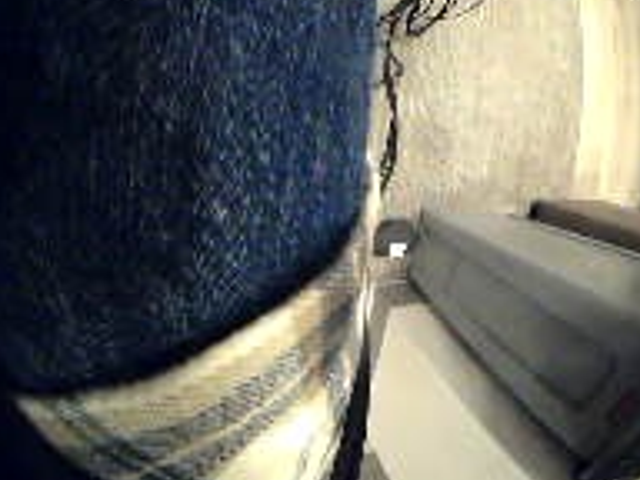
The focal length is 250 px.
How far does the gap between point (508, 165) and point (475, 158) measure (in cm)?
15.8

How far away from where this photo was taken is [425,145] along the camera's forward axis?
58.5cm

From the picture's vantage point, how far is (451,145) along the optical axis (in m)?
0.593

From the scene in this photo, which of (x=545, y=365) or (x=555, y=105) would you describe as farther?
(x=555, y=105)

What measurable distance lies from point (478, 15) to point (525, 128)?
413 mm

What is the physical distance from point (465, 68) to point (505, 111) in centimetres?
20.4

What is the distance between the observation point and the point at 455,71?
51.3cm

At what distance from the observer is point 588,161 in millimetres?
718

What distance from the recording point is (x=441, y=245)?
0.552 metres

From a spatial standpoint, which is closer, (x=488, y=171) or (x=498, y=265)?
(x=498, y=265)

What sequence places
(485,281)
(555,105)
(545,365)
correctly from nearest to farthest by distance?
(545,365) → (485,281) → (555,105)

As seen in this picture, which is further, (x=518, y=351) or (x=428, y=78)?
(x=428, y=78)

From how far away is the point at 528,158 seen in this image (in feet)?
2.133

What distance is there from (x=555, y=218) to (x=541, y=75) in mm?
532

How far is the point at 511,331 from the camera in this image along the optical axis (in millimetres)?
361

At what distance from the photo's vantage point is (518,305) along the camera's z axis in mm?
351

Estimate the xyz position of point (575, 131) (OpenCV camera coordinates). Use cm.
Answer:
(106.6, -38.4, 64.6)

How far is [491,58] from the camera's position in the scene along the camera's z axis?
1.647ft

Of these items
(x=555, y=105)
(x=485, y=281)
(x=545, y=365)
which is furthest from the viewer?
(x=555, y=105)

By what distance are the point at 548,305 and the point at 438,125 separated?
1.650 feet

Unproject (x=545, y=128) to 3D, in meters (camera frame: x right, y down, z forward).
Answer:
(0.812, -0.358, 0.618)

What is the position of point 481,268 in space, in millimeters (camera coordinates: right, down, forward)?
(306, 70, 434)

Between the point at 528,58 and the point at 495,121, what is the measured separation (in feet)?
1.008
